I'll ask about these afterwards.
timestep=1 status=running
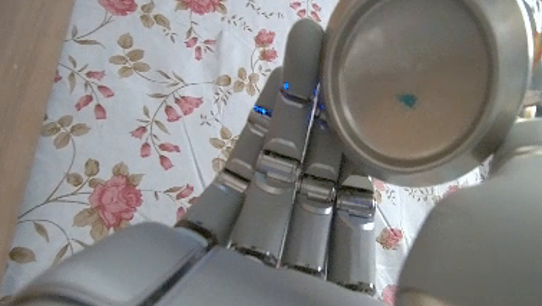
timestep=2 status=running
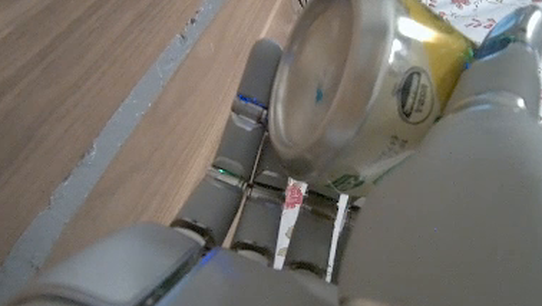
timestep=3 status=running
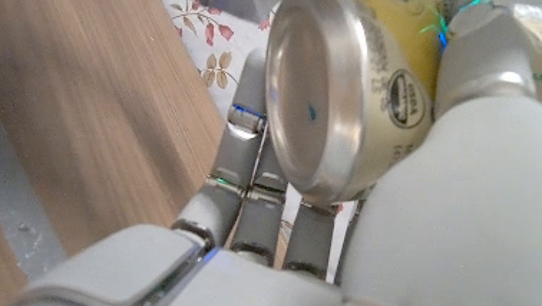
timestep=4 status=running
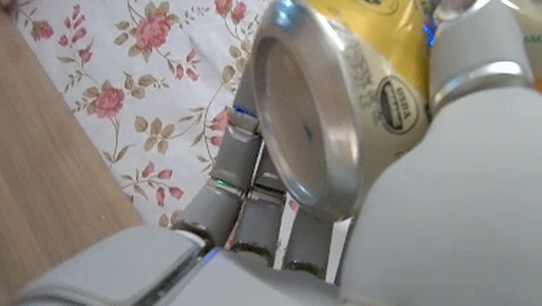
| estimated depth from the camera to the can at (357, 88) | 3.2 inches |
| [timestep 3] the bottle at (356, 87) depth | 3.3 inches |
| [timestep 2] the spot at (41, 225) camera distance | 7.3 inches |
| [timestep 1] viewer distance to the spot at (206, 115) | 19.9 inches |
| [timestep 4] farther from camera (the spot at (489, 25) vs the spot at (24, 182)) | The spot at (24, 182) |
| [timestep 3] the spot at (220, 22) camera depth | 17.4 inches |
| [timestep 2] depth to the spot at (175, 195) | 12.0 inches |
